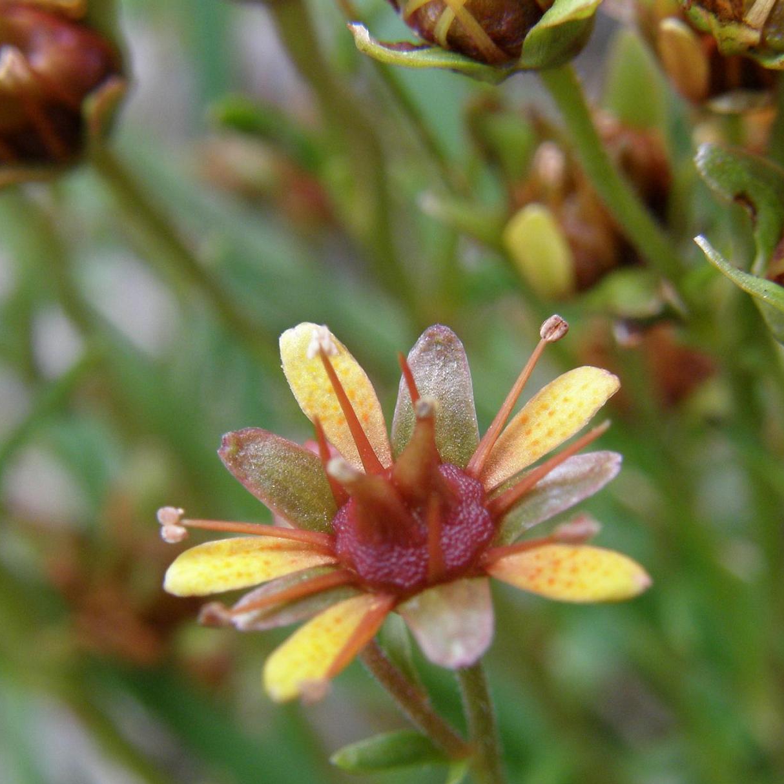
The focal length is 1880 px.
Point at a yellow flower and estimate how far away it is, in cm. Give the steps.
Location: (403, 508)
Edge pixels: (165, 584), (617, 456)
Size in the image = sqrt((617 - 165)^2 + (584 - 456)^2) = 470 px
True size ≈ 1.3 cm
Depth = focal length * true size / size in the image = 1880 * 1.3 / 470 = 5.2 cm
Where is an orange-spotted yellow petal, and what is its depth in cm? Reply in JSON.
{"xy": [238, 564], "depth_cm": 5.1}
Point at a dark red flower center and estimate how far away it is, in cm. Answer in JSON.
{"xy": [412, 535], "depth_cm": 5.2}
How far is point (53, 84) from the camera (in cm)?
6.4
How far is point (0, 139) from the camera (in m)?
0.065
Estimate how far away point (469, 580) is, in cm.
5.1
